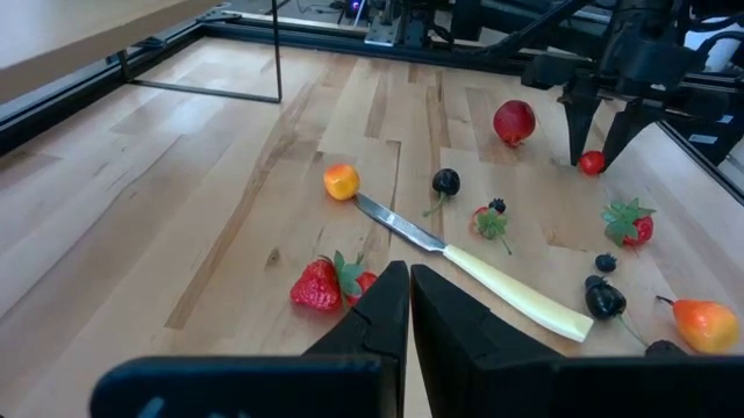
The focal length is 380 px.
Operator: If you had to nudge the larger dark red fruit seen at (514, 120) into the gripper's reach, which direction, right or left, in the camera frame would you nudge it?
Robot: left
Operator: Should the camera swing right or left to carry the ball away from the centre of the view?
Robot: left
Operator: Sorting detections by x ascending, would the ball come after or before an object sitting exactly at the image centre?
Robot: after
